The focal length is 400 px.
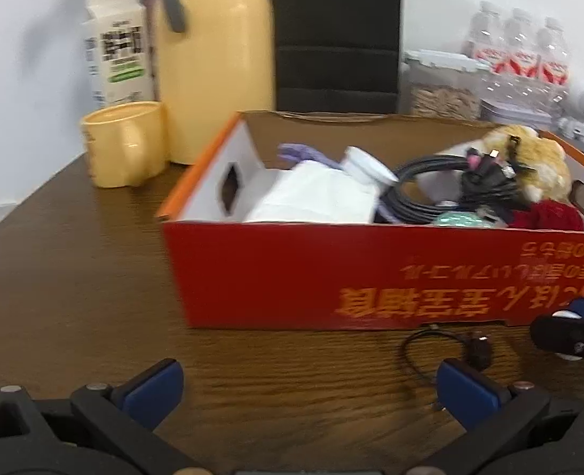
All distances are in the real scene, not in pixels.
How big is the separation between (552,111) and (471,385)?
2.179ft

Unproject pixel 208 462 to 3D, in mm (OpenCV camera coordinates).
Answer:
(-37, 96, 149)

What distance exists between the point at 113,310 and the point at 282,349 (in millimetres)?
116

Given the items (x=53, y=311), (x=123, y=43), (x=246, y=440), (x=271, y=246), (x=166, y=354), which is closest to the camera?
(x=246, y=440)

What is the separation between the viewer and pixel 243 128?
364 millimetres

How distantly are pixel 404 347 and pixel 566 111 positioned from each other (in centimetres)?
63.7

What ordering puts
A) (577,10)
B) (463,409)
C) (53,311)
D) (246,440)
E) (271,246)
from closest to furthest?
(463,409), (246,440), (271,246), (53,311), (577,10)

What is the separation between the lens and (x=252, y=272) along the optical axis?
0.19 m

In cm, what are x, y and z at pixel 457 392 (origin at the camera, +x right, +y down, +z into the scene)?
(5.2, 4.9, 11.2)

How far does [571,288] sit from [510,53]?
51.1 centimetres

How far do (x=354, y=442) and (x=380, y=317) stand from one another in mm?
72

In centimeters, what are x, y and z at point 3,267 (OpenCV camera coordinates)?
(-25.6, 2.2, 28.5)

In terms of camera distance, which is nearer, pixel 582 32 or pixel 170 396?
pixel 170 396

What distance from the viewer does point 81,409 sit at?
77 mm

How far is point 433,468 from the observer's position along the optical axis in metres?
0.06

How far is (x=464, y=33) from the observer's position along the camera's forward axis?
0.56 m

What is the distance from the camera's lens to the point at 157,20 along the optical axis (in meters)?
0.38

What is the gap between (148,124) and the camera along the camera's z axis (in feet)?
1.30

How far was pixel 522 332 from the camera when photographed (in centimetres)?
20.6

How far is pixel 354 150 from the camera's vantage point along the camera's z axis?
0.902 ft

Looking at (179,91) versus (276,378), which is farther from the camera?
(179,91)

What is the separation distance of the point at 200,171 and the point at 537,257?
0.661 ft

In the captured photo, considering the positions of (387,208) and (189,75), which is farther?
(189,75)
